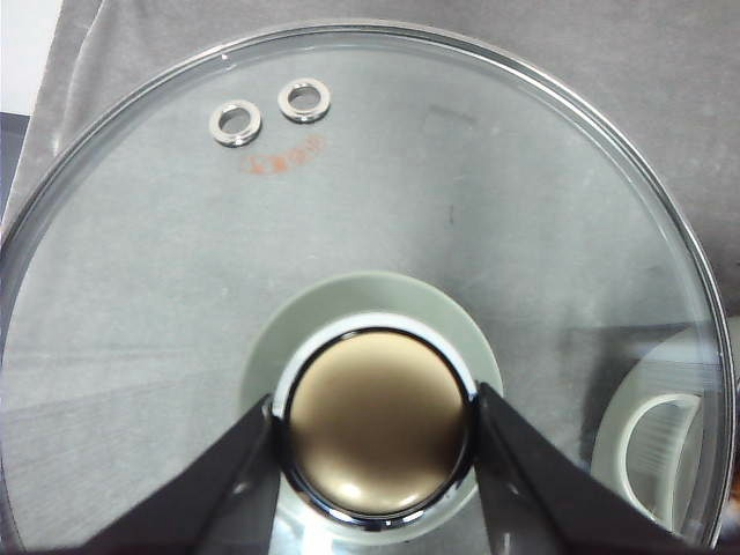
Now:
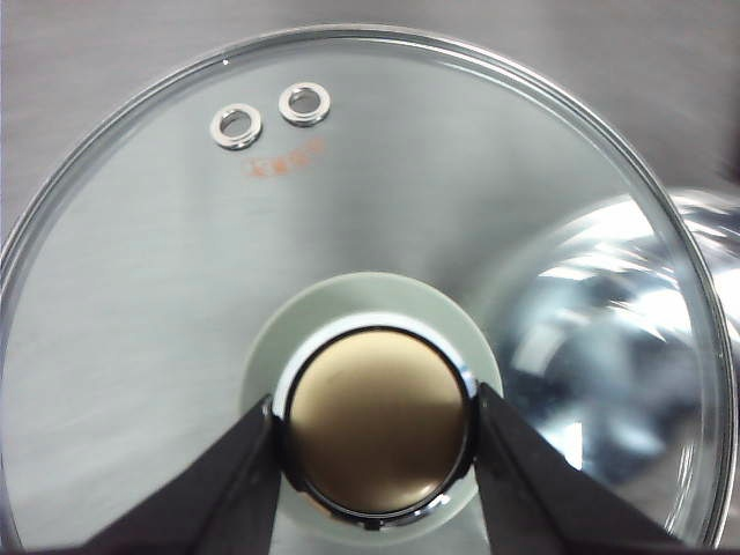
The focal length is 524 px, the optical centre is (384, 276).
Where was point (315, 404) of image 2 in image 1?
moved
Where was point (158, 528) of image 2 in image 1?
on the gripper
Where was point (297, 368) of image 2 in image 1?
moved
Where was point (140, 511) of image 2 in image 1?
on the gripper
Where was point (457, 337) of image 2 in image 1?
moved
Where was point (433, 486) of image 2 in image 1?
moved
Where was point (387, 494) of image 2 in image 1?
moved
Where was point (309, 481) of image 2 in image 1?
moved
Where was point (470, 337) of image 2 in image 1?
moved
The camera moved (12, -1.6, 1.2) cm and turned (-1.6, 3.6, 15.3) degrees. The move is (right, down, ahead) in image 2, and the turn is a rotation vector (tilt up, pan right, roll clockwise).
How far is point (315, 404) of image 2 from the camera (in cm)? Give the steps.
Match in image 1: it moved, so can't triangulate
Depth by eye ≈ 10.7 cm
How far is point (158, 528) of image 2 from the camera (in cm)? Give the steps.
Match in image 1: it moves with the camera, so can't triangulate
Depth by eye ≈ 7.3 cm
